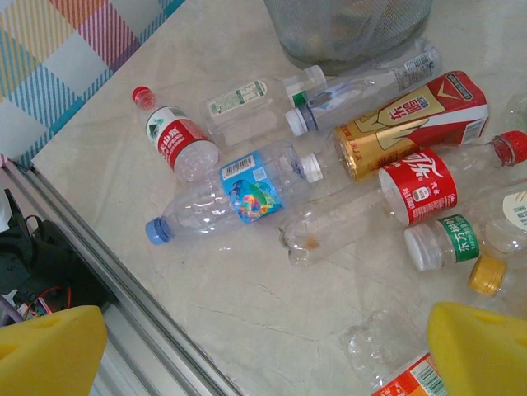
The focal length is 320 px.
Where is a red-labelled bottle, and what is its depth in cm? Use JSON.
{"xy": [416, 188], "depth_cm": 28.4}
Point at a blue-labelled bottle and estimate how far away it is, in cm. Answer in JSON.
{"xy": [247, 191], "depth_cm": 33.1}
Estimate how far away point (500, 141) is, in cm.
30.1
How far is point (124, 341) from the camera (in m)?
0.374
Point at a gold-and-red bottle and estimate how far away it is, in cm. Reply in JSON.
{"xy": [412, 115], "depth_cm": 31.0}
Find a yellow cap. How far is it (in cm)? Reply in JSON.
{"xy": [487, 275], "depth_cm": 25.2}
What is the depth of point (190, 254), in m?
0.397
